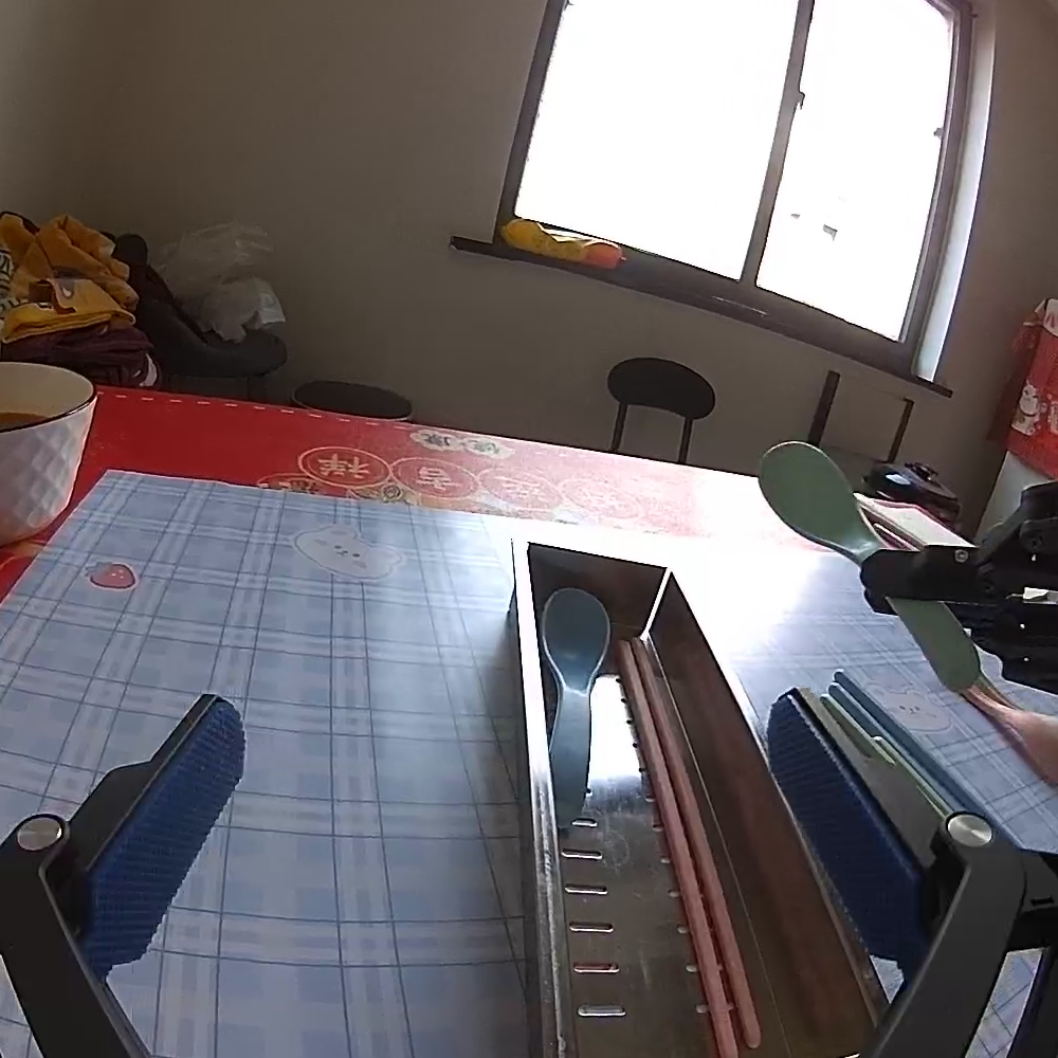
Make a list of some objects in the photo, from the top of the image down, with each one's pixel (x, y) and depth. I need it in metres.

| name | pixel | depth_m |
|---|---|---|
| black stool | [656, 383] | 1.368 |
| black stool | [335, 397] | 1.195 |
| blue spoon | [575, 635] | 0.307 |
| pink chopstick | [711, 888] | 0.191 |

